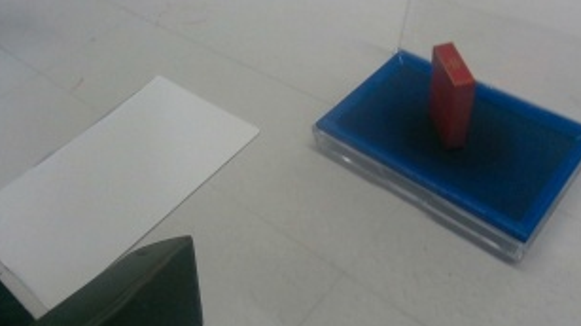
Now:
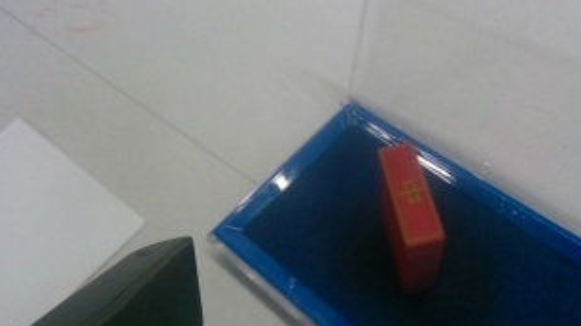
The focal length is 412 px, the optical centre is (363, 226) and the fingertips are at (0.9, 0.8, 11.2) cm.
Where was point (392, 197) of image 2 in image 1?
[443, 68]
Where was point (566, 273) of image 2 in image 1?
[550, 135]
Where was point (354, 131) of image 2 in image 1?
[403, 69]
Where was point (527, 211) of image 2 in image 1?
[523, 102]
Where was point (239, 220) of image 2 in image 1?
[333, 117]
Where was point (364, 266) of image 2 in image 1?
[419, 136]
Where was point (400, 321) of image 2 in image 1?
[445, 162]
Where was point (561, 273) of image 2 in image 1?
[546, 135]
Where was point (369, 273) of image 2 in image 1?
[423, 139]
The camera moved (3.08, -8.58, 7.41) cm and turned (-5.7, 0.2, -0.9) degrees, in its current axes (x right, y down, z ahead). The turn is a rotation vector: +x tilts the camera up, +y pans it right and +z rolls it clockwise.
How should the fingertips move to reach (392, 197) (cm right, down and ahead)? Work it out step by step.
In image 1: (443, 68)
Lens distortion: small
With the camera's turn undone = (443, 68) rotated by (5.7, -0.2, 0.9) degrees = (448, 20)
Shift in y = 20 - 197 = -177 px
Pixels from centre = 20 - 226 = -206 px
Depth = (focal length × move down - pixels from centre × move ahead) / shift = (412 × (-8.58) - (-206) × 7.41) / (-177) = (-3534.96 - (-1526.46)) / (-177) = -2008.5 / (-177) = 11.3 cm
Right of the camera = (x - centre x) × depth / focal length = (392 - 363) × 11.3 / 412 = 0.8 cm
Down from the camera = (y - centre y) × depth / focal length = (197 - 226) × 11.3 / 412 = -0.8 cm
From the fingertips = (right, down, depth) - fingertips = (0.8, -0.8, 11.3) - (0.9, 0.8, 11.2) = (-0.1, -1.6, 0.1) cm
Would closing now pinch that exact spot? maybe
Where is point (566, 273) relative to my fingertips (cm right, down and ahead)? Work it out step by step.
In image 1: (550, 135)
Lens distortion: small
With the camera's turn undone = (550, 135) rotated by (5.7, -0.2, 0.9) degrees = (555, 94)
Shift in y = 94 - 273 = -179 px
Pixels from centre = 94 - 226 = -132 px
Depth = (focal length × move down - pixels from centre × move ahead) / shift = (412 × (-8.58) - (-132) × 7.41) / (-179) = (-3534.96 - (-978.12)) / (-179) = -2556.84 / (-179) = 14.3 cm
Right of the camera = (x - centre x) × depth / focal length = (566 - 363) × 14.3 / 412 = 7.0 cm
Down from the camera = (y - centre y) × depth / focal length = (273 - 226) × 14.3 / 412 = 1.6 cm
From the fingertips = (right, down, depth) - fingertips = (7.0, 1.6, 14.3) - (0.9, 0.8, 11.2) = (6.1, 0.8, 3.1) cm
Would closing now pinch that exact spot? no
